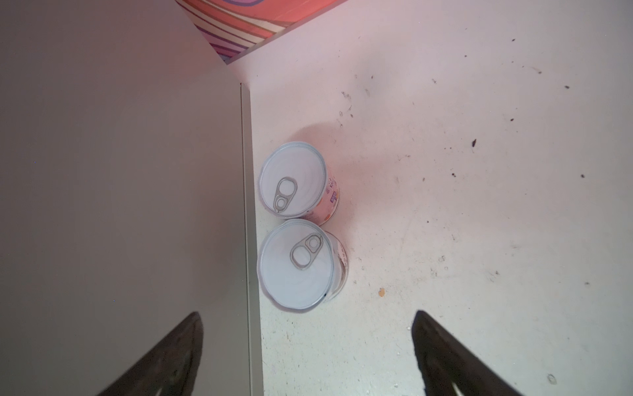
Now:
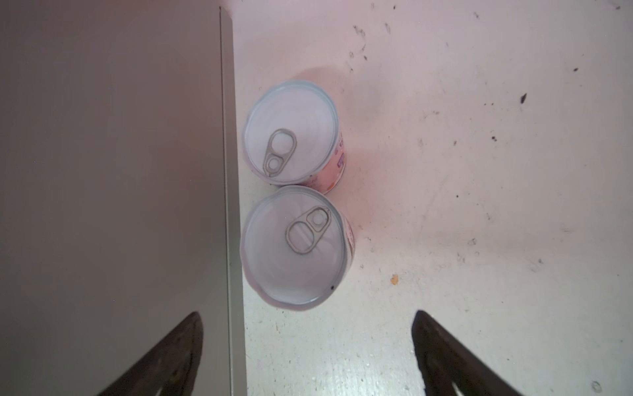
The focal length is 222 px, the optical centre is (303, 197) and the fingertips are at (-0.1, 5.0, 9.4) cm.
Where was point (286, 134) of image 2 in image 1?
[289, 180]
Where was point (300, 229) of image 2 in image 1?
[300, 251]
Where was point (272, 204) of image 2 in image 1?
[280, 233]
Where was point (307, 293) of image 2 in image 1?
[307, 300]
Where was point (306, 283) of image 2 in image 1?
[306, 292]
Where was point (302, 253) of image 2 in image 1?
[302, 269]
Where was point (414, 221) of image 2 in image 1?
[395, 243]
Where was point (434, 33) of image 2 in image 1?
[403, 96]
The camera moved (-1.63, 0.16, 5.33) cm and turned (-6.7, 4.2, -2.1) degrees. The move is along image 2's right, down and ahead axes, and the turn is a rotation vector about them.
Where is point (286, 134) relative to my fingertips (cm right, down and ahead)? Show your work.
In image 1: (289, 180)
Lens distortion: small
With the camera's turn undone = (289, 180) rotated by (6.7, -4.2, 2.1) degrees = (273, 152)
Parallax in y = 152 - 134 = 18 px
Pixels from centre = 152 - 197 = -45 px
Depth = (focal length × move down - pixels from centre × move ahead) / parallax = (222 × 0.16 - (-45) × 5.33) / 18 = (35.52 - (-239.85)) / 18 = 275.37 / 18 = 15.3 cm
Right of the camera ≈ -1.2 cm
Down from the camera ≈ -4.1 cm
From the fingertips = (right, down, depth) - fingertips = (-1.2, -4.1, 15.3) - (-0.1, 5.0, 9.4) = (-1.1, -9.1, 5.9) cm
Between the fingers? no
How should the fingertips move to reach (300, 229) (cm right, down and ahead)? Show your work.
In image 1: (300, 251)
Lens distortion: small
With the camera's turn undone = (300, 251) rotated by (6.7, -4.2, 2.1) degrees = (282, 224)
Parallax in x = 282 - 300 = -18 px
Pixels from centre = 282 - 303 = -21 px
Depth = (focal length × move right - pixels from centre × move ahead) / parallax = (222 × (-1.63) - (-21) × 5.33) / (-18) = (-361.86 - (-111.93)) / (-18) = -249.93 / (-18) = 13.9 cm
Right of the camera = (x - centre x) × depth / focal length = (300 - 303) × 13.9 / 222 = -0.2 cm
Down from the camera = (y - centre y) × depth / focal length = (229 - 197) × 13.9 / 222 = 2.0 cm
From the fingertips = (right, down, depth) - fingertips = (-0.2, 2.0, 13.9) - (-0.1, 5.0, 9.4) = (-0.1, -3.0, 4.5) cm
Between the fingers? no
